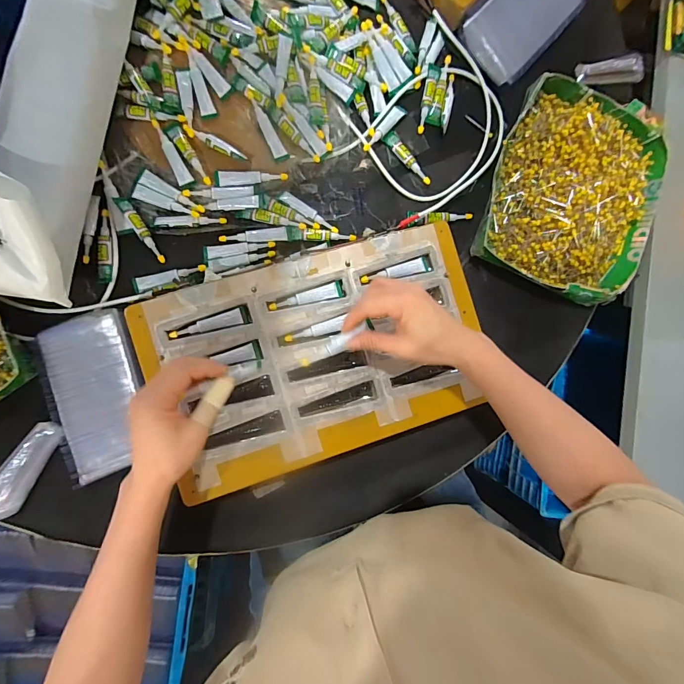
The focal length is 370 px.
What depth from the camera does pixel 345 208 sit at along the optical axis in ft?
1.543

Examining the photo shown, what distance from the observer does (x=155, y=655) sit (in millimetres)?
597

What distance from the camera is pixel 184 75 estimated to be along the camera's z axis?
440mm

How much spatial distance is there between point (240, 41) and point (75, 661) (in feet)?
2.089

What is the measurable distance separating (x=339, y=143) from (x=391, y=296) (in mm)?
252

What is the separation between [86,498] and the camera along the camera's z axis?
446 mm

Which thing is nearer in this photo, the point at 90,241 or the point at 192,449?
the point at 192,449

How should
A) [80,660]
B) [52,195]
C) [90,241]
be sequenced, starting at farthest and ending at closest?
[90,241] > [52,195] > [80,660]

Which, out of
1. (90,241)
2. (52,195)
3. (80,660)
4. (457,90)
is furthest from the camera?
(457,90)

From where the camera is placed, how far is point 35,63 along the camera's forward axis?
33.5cm

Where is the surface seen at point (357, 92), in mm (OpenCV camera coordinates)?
(19, -317, 469)

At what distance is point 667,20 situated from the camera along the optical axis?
55.7 cm

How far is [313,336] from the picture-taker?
423 millimetres

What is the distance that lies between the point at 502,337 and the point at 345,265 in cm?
23.6

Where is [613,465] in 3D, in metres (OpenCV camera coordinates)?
(0.242, 0.110, 0.331)

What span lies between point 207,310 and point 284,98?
274 millimetres

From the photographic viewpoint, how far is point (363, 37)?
46.2 cm

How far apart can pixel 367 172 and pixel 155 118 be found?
258 mm

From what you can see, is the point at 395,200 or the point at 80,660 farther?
the point at 395,200

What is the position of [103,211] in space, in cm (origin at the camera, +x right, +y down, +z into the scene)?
(-27.7, -15.1, 42.5)

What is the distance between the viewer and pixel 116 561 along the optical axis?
30.7 centimetres

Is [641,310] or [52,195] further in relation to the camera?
[641,310]

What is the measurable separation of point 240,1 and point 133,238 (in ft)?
1.054
